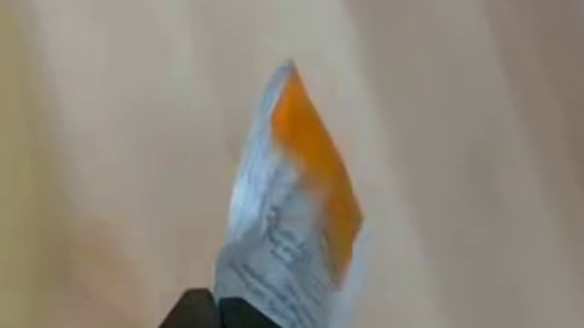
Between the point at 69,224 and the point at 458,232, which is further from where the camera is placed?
the point at 458,232

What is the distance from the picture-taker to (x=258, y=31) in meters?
0.21

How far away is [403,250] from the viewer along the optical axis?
0.724ft

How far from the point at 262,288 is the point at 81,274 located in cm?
9.8

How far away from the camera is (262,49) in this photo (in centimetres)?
21.1

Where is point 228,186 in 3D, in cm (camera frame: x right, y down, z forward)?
(-2.1, 0.7, 21.0)

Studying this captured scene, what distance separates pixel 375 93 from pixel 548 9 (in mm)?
61

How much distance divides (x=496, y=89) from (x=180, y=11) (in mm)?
104

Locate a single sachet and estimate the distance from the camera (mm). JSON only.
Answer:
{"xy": [293, 224], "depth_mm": 133}

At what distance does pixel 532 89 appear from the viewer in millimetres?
228

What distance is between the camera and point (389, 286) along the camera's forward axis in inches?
8.65

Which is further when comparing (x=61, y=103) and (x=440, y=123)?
(x=440, y=123)

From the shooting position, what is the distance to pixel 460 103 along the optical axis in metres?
0.22

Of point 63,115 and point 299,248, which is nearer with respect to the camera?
point 299,248

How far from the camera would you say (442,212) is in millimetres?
223

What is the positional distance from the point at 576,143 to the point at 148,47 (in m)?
0.14

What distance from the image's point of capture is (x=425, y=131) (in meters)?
0.22

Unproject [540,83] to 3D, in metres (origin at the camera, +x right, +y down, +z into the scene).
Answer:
(0.077, -0.025, 0.228)
